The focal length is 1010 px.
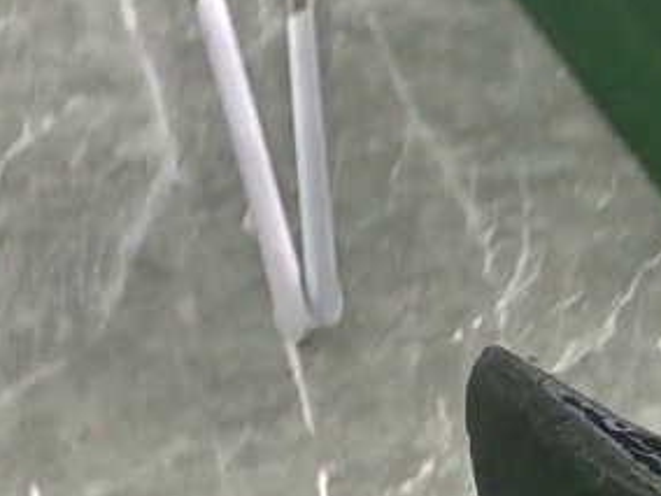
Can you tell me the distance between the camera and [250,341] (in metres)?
0.374

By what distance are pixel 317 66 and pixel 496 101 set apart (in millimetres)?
85

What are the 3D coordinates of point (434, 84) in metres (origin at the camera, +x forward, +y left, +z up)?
(0.451, -0.044, 0.072)

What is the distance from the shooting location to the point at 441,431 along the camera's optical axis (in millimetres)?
386

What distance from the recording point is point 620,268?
1.460 ft

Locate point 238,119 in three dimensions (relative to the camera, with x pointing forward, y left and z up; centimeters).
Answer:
(40.2, 3.8, 5.1)

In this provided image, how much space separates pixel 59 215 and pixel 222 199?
6.4cm

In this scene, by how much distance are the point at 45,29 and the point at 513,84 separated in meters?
0.209

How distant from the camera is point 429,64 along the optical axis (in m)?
0.455

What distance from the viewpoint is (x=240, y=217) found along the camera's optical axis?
1.289ft

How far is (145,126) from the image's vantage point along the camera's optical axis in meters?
0.394

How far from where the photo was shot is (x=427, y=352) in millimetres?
397

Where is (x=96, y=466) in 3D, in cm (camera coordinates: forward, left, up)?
(33.6, 8.0, -7.5)

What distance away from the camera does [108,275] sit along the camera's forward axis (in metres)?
0.365

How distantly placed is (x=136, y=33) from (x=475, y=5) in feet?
0.538

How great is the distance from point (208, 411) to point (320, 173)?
111mm

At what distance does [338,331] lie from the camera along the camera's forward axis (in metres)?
0.388

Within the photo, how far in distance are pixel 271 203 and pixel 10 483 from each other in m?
0.145
